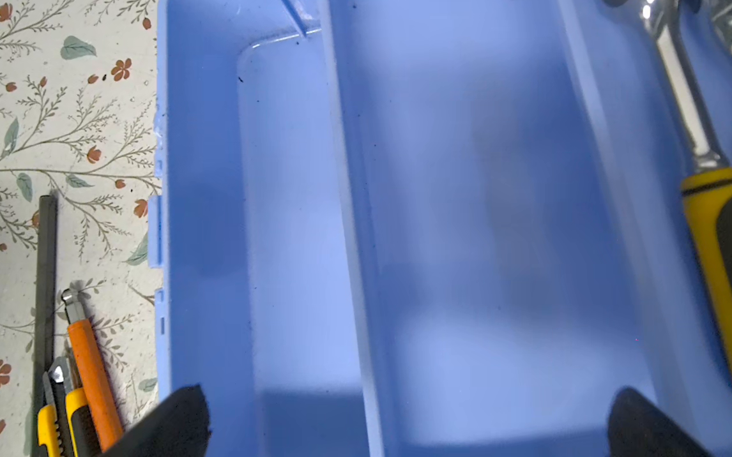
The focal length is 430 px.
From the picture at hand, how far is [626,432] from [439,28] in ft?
0.517

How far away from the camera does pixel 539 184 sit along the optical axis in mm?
166

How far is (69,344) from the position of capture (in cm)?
30.2

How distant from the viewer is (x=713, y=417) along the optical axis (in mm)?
115

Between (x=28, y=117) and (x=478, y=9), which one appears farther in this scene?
(x=28, y=117)

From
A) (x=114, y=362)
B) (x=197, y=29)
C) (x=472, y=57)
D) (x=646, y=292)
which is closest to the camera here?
(x=646, y=292)

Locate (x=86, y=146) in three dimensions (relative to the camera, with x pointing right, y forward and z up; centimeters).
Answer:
(-19.4, 31.8, 5.6)

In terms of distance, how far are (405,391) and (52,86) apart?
1.097 feet

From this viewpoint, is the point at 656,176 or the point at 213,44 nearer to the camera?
the point at 656,176

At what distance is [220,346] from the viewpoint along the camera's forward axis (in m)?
0.236

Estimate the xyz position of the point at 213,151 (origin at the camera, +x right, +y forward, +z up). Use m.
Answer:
(-0.086, 0.253, 0.043)

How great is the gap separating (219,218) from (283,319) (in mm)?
66

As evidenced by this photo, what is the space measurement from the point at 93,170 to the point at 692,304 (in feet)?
1.139

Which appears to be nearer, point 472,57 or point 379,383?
point 379,383

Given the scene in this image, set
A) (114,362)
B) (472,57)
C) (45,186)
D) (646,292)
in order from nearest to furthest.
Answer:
(646,292) < (472,57) < (114,362) < (45,186)

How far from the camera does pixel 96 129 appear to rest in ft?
1.042

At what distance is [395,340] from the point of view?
0.173 meters

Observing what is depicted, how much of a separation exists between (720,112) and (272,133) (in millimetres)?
235

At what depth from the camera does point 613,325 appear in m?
0.155

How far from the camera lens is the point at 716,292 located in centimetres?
11.1

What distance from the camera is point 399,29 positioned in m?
0.189

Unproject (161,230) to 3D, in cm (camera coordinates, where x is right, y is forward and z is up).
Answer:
(-9.3, 21.1, 0.1)

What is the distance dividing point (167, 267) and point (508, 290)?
14.9cm
